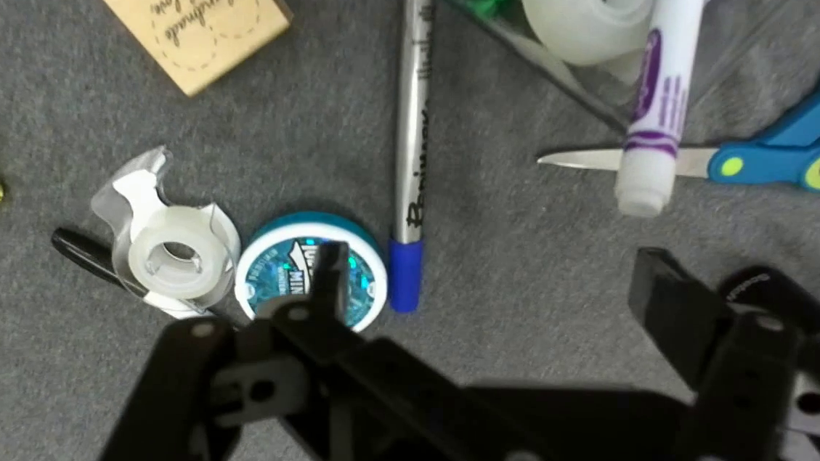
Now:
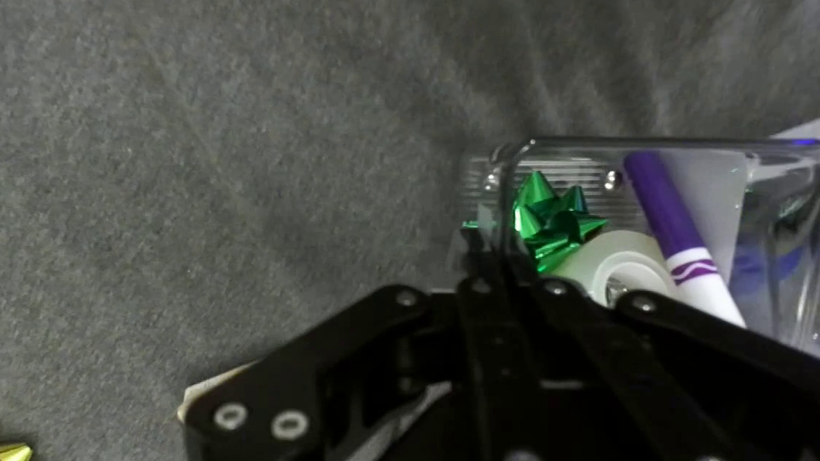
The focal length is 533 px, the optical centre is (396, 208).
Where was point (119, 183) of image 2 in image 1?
out of view
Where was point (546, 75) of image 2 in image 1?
out of view
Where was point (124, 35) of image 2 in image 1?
out of view
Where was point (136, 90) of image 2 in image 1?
out of view
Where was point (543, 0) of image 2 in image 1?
out of view
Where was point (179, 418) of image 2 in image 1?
[119, 27]
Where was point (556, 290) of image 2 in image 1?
on the gripper
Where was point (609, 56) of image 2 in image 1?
out of view
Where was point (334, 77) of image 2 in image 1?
out of view
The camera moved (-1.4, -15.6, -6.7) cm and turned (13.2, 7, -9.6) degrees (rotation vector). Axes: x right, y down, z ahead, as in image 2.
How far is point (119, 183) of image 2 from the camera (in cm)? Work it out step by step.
Same point in image 1: out of view, so can't triangulate
Estimated depth: about 25.0 cm
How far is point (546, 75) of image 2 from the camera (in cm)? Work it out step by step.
Same point in image 1: out of view, so can't triangulate
Estimated depth: about 25.2 cm
